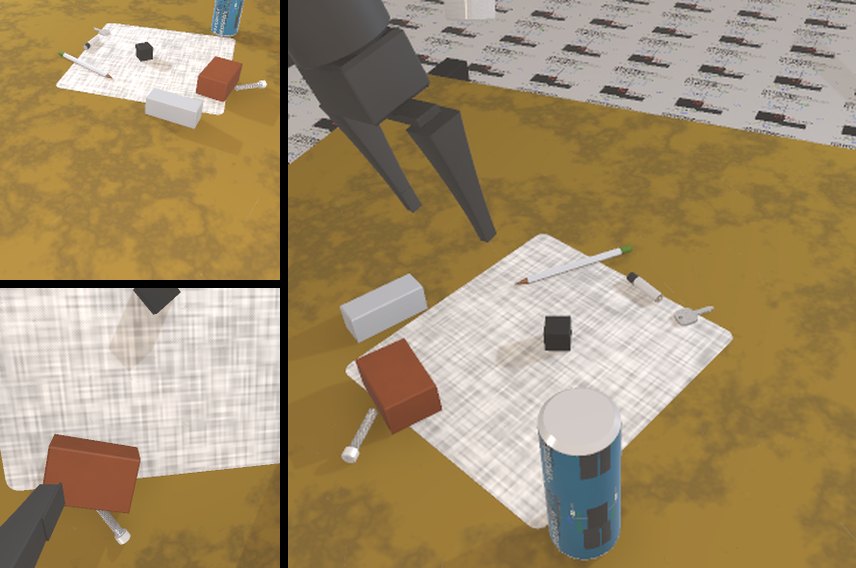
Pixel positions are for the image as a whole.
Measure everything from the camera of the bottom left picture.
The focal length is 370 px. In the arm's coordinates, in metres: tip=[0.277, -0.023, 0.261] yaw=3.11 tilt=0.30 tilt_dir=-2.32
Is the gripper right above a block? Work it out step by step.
Block: pixel (92, 473)
Going straight down, the gripper lands at: (139, 400)
Gap right in the picture ≈ -0.039 m
Gap up in the picture ≈ -0.049 m
Picture right, in the arm's axes = (cos(yaw), sin(yaw)) = (cos(3.11), sin(3.11)) = (-1.000, 0.032)
Picture up, in the arm's axes = (-sin(yaw), cos(yaw)) = (-0.032, -1.000)
Move = gap right × picture right + gap up × picture up = -0.039 × (-1.000, 0.032) + (-0.049) × (-0.032, -1.000) = (0.041, 0.048) m
Target = tip + move = (0.277, -0.023) + (0.041, 0.048) = (0.318, 0.025) m
Length of the move = √(0.041² + 0.048²) = 0.063 m
Lined up (within 0.02 m)? 0.063 ≥ 0.02, so no
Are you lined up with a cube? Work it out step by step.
Cube: pixel (157, 290)
Going straight down, the gripper lands at: (139, 400)
Gap right in the picture ≈ 0.011 m
Gap up in the picture ≈ 0.085 m
Picture right, in the arm's axes = (cos(yaw), sin(yaw)) = (cos(3.11), sin(3.11)) = (-1.000, 0.032)
Picture up, in the arm's axes = (-sin(yaw), cos(yaw)) = (-0.032, -1.000)
Move = gap right × picture right + gap up × picture up = 0.011 × (-1.000, 0.032) + 0.085 × (-0.032, -1.000) = (-0.014, -0.085) m
Target = tip + move = (0.277, -0.023) + (-0.014, -0.085) = (0.263, -0.108) m
Length of the move = √((-0.014)² + (-0.085)²) = 0.086 m
Lined up (within 0.02 m)? 0.086 ≥ 0.02, so no
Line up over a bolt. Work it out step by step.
Bolt: pixel (115, 527)
Going straight down, the gripper lands at: (139, 400)
Gap right in the picture ≈ -0.024 m
Gap up in the picture ≈ -0.111 m
Picture right, in the arm's axes = (cos(yaw), sin(yaw)) = (cos(3.11), sin(3.11)) = (-1.000, 0.032)
Picture up, in the arm's axes = (-sin(yaw), cos(yaw)) = (-0.032, -1.000)
Move = gap right × picture right + gap up × picture up = -0.024 × (-1.000, 0.032) + (-0.111) × (-0.032, -1.000) = (0.028, 0.110) m
Target = tip + move = (0.277, -0.023) + (0.028, 0.110) = (0.305, 0.087) m
Length of the move = √(0.028² + 0.110²) = 0.114 m
Lined up before moving (within 0.02 m)? 0.114 ≥ 0.02, so no
